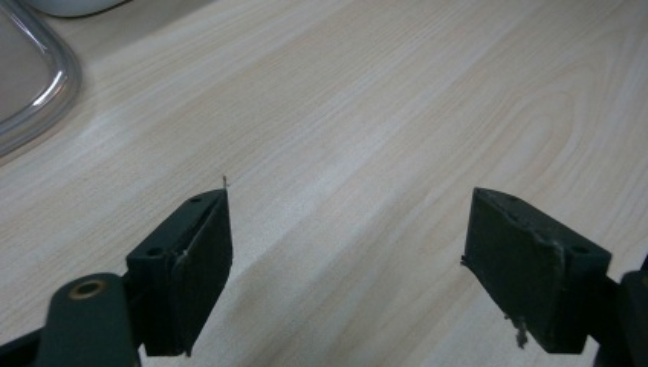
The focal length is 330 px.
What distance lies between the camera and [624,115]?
0.568ft

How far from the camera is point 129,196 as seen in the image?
0.13 meters

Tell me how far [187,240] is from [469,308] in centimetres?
10.3

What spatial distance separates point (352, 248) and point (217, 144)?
0.07 metres

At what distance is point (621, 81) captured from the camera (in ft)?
0.61

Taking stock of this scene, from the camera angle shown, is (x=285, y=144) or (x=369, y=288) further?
(x=285, y=144)

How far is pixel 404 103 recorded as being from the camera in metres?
0.17

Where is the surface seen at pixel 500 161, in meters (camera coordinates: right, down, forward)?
(0.083, -0.010, 0.154)

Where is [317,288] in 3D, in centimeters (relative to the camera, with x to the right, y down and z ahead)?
(-0.2, 3.8, 12.0)

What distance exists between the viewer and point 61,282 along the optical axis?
0.12m

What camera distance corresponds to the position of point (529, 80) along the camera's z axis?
0.596ft

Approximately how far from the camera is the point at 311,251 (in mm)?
127

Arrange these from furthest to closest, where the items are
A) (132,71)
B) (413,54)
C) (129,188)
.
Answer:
(413,54), (132,71), (129,188)

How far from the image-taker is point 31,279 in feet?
0.38

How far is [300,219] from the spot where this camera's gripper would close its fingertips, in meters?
0.03

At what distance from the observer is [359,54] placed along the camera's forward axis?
0.598 feet

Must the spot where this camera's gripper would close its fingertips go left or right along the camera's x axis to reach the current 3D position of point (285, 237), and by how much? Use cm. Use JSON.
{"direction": "left", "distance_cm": 2.5}

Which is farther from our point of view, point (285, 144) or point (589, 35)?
point (589, 35)

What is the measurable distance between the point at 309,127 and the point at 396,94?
0.165 feet

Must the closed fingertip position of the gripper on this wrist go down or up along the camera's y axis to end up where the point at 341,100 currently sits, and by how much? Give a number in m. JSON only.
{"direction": "up", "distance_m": 0.048}

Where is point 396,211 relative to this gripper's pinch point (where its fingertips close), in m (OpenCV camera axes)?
(0.020, 0.005, 0.025)

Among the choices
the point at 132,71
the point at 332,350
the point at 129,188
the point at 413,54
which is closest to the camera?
the point at 332,350

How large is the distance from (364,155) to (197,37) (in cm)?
11.4

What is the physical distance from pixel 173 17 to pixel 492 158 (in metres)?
0.19

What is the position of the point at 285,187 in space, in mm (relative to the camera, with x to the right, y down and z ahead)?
(-16, 2, 140)

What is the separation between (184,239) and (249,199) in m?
0.07

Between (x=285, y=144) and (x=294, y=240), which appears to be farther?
(x=285, y=144)
